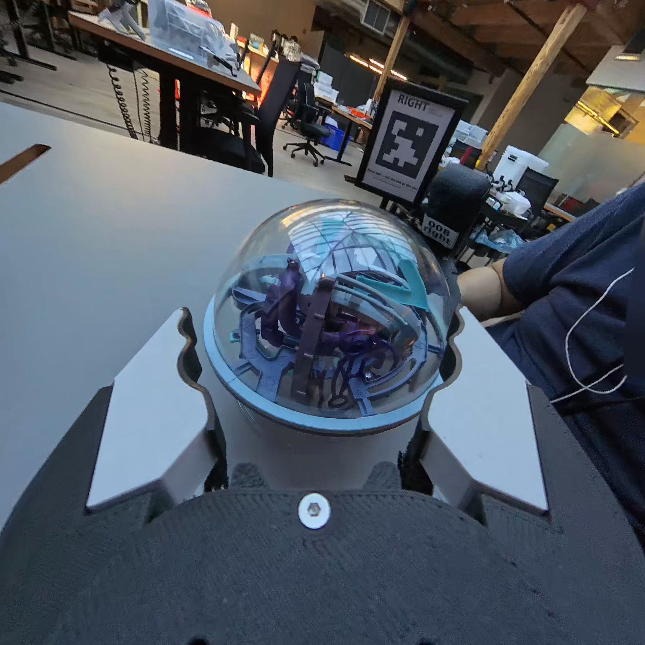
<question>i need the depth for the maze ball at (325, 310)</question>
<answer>13.1 centimetres</answer>
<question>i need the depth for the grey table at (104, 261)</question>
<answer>28.5 centimetres</answer>
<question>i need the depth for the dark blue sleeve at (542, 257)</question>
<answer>38.4 centimetres</answer>
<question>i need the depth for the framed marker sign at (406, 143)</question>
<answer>86.8 centimetres</answer>
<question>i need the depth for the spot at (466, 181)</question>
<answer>21.9 centimetres</answer>
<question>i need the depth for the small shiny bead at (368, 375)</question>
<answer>14.1 centimetres</answer>
